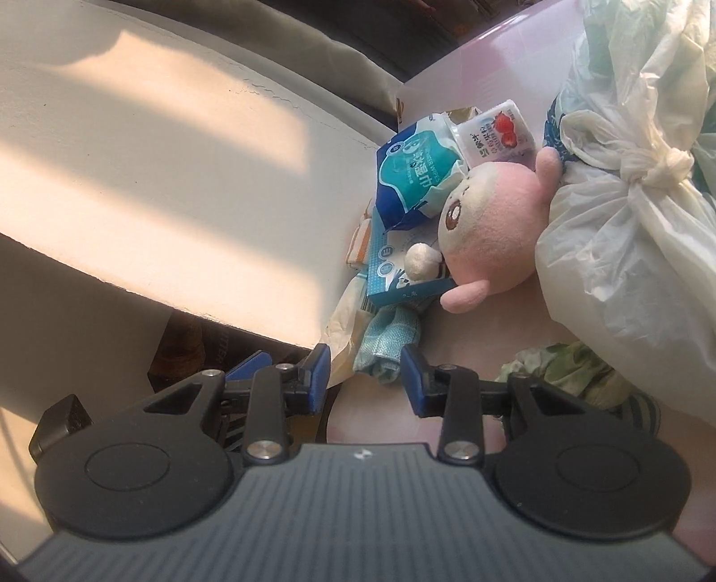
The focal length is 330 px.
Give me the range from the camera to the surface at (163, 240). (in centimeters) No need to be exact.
28 cm.
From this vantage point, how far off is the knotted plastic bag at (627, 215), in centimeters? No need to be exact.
10 cm.
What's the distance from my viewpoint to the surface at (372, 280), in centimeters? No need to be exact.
28 cm.
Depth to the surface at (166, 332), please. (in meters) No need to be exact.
0.64 m.
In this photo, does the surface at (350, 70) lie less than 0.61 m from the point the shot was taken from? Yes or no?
Yes.
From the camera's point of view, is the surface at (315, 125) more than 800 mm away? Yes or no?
No.
